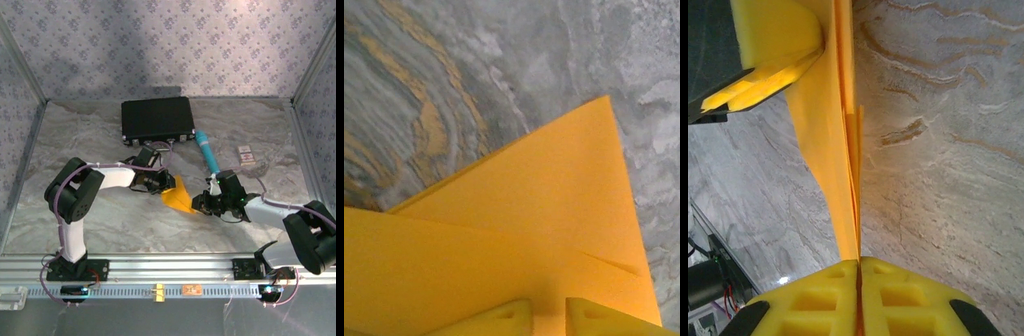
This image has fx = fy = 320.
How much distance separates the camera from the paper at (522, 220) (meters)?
About 0.078 metres
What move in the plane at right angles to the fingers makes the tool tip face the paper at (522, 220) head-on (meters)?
Left by 0.006 metres / up by 0.032 metres
